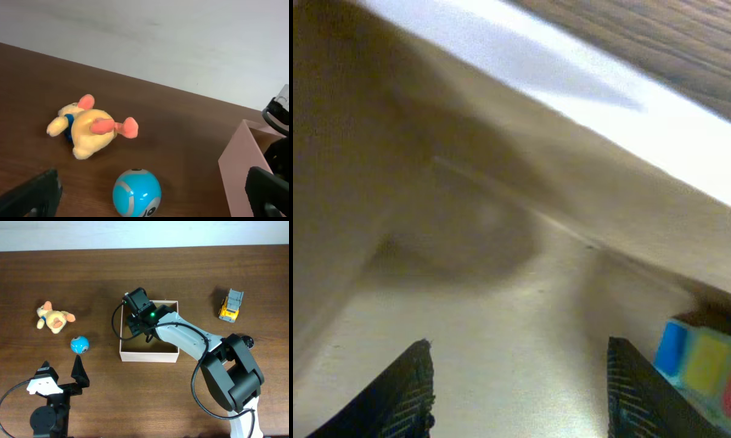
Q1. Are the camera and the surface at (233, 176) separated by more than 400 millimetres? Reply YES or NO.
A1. NO

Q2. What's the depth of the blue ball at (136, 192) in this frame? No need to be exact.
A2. roughly 215 millimetres

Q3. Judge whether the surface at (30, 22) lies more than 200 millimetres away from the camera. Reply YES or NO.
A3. YES

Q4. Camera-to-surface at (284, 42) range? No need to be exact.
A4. roughly 522 millimetres

